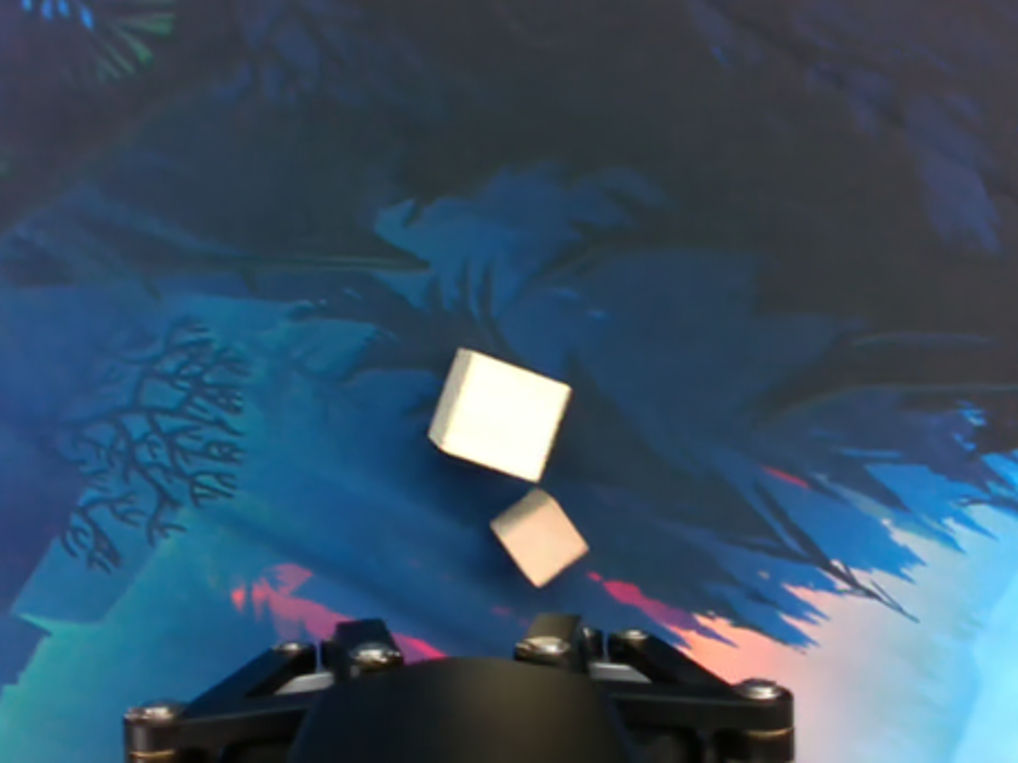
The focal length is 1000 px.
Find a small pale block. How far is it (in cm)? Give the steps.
Pixel: (493, 429)
Edges: (480, 465), (515, 367)
Size in pixels = sqrt((515 - 480)^2 + (465 - 367)^2) = 104 px
Real size ≈ 3.0 cm
Distance = focal length * real size / size in pixels = 1000 * 3.0 / 104 = 28.8 cm
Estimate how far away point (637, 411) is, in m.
0.328
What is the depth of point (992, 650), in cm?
35.4
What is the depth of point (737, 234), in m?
0.329
